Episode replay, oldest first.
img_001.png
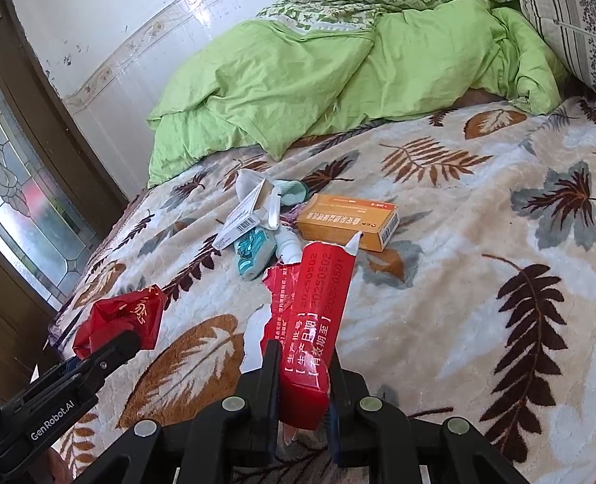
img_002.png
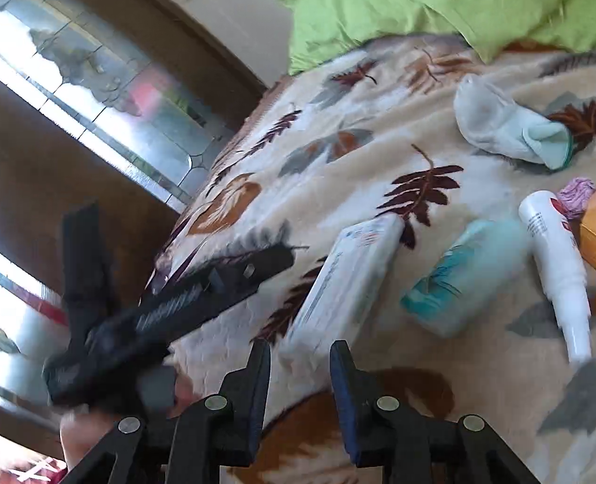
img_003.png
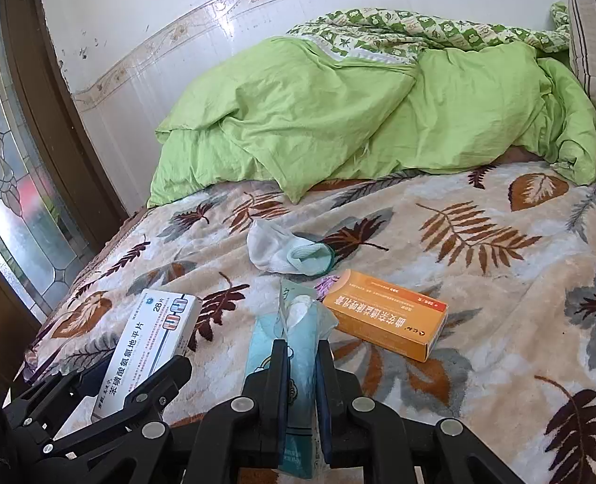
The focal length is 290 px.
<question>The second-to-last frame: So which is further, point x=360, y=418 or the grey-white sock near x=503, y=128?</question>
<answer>the grey-white sock near x=503, y=128</answer>
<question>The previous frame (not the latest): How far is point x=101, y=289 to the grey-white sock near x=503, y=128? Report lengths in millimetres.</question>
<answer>278mm</answer>
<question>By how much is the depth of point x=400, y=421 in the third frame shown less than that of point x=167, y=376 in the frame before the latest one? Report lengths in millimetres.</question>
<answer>79mm</answer>
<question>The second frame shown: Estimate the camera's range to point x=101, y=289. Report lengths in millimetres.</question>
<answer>128mm</answer>
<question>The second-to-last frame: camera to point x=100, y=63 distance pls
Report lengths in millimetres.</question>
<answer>624mm</answer>
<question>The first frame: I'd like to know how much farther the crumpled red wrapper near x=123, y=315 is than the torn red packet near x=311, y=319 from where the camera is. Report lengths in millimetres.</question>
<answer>88mm</answer>
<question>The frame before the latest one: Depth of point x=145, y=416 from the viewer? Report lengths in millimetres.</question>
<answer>127mm</answer>
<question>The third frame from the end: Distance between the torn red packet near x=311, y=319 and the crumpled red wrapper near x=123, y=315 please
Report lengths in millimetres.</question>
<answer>166mm</answer>
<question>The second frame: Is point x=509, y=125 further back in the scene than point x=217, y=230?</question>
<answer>no</answer>
